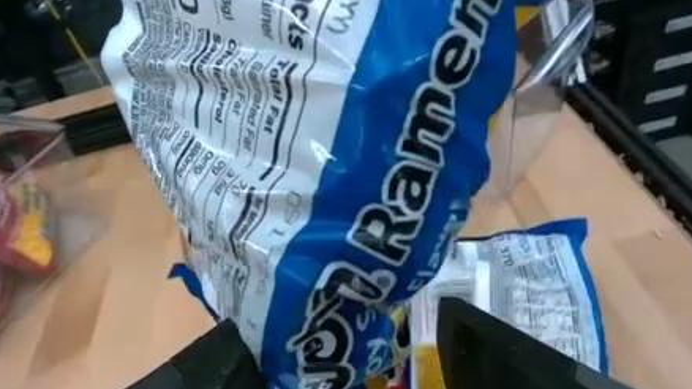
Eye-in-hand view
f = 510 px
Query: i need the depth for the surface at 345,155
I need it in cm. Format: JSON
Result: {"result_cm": 6.9}
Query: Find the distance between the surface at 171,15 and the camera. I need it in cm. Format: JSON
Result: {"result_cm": 9.0}
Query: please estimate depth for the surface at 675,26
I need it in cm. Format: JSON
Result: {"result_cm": 58.1}
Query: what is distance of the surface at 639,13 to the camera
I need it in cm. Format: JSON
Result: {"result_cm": 56.9}
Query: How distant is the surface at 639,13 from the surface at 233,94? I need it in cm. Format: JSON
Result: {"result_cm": 61.1}
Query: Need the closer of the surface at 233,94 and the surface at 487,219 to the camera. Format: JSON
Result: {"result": "surface at 233,94"}
